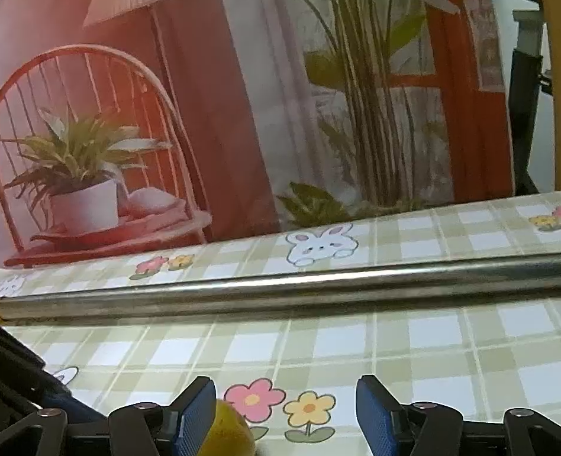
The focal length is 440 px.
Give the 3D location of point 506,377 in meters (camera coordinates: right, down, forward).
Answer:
(0.134, 0.085, 0.224)

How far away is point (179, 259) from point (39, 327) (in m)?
0.181

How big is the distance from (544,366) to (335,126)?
19.81 inches

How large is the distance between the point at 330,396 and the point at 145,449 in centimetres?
20.1

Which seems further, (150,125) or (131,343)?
(150,125)

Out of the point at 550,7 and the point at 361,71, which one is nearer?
the point at 550,7

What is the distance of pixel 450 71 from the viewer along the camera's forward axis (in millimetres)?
602

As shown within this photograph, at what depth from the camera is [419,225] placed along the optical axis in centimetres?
45.0

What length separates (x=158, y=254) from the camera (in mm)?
549

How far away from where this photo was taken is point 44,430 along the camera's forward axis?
7.3 centimetres

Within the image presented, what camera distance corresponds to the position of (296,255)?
0.449m

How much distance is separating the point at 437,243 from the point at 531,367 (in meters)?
0.186

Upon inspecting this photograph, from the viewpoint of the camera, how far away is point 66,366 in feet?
1.150

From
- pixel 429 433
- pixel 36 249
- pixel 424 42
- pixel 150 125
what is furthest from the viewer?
pixel 36 249

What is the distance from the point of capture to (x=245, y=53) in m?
0.629

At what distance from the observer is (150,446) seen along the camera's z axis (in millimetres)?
73

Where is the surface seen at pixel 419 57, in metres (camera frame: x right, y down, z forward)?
(0.202, -0.258, 0.600)

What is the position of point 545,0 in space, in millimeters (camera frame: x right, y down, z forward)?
(310, -282, 406)

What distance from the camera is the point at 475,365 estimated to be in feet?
0.794

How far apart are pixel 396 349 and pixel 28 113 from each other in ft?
2.398

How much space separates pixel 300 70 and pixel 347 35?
89 millimetres

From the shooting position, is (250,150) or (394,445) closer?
(394,445)

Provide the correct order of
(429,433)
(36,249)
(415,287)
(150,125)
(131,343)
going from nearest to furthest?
(429,433), (415,287), (131,343), (150,125), (36,249)
